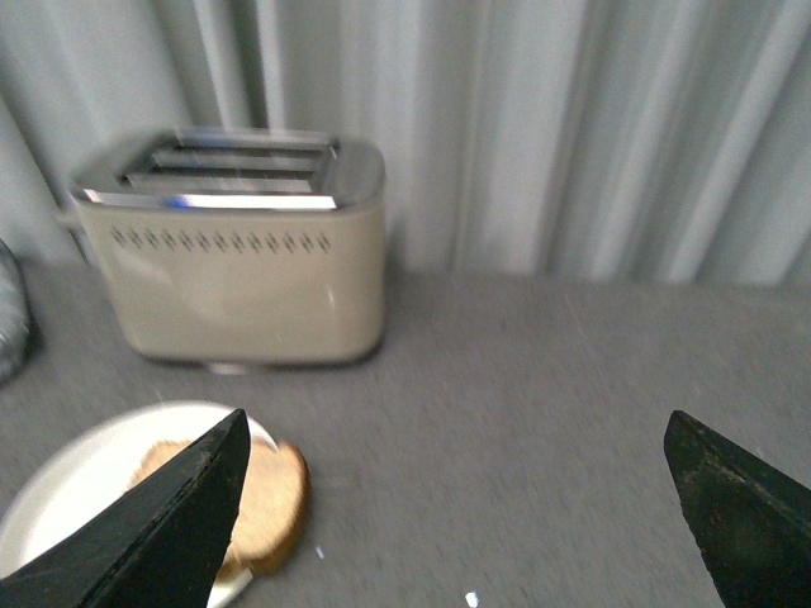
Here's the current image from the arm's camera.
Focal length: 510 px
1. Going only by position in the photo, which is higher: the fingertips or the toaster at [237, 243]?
the toaster at [237, 243]
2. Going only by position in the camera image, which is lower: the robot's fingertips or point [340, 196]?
the robot's fingertips
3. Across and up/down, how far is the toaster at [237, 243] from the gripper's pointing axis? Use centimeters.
13.9 cm to the left; 8.1 cm down
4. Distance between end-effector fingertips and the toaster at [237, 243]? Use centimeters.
32.9 cm
